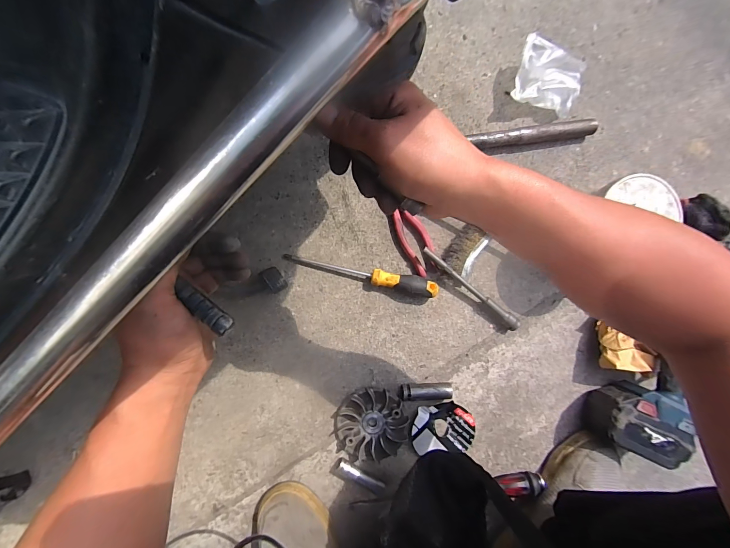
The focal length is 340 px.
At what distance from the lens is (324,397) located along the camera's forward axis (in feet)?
1.720

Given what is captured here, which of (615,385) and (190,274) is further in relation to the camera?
(615,385)

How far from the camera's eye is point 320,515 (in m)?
0.490

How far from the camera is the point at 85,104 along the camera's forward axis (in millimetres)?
91

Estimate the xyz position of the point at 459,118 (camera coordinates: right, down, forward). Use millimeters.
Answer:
(163, -267, 585)

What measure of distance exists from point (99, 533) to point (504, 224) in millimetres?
340

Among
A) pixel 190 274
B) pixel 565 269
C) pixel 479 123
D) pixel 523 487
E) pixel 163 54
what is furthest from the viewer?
pixel 479 123

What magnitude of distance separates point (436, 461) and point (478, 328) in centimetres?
23.5

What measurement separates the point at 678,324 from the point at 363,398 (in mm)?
395

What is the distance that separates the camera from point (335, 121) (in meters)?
0.245

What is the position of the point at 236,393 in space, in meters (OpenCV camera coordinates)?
(-0.195, 0.180, 0.516)

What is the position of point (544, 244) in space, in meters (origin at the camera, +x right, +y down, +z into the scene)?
(0.135, -0.022, 0.256)

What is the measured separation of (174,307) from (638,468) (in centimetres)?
72.6

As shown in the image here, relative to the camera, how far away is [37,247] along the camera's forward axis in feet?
0.361

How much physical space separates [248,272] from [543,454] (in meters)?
0.545

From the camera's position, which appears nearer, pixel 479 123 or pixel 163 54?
pixel 163 54

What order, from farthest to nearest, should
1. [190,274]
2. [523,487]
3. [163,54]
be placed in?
[523,487] → [190,274] → [163,54]

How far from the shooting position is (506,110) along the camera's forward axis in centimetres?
59.3

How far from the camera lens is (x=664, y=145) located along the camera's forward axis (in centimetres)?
60.2

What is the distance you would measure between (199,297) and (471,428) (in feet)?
1.518

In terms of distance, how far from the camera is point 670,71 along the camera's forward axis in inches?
23.70

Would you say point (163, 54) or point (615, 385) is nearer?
point (163, 54)

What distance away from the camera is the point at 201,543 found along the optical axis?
1.606ft
